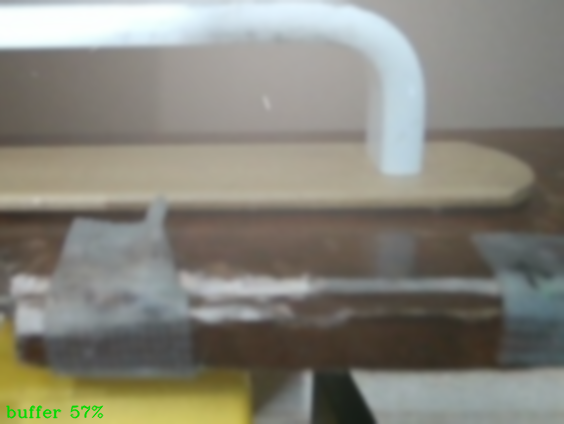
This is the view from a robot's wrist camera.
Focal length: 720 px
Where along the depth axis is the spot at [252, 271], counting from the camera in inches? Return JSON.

{"value_in": 4.3}

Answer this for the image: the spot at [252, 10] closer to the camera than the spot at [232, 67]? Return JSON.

{"value": true}

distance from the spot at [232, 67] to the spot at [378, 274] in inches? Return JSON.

{"value_in": 7.1}

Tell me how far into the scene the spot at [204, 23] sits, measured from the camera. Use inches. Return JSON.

{"value_in": 4.6}

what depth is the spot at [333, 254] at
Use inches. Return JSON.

{"value_in": 4.5}

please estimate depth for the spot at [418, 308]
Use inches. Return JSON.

{"value_in": 4.2}

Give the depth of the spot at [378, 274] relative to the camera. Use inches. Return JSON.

{"value_in": 4.3}

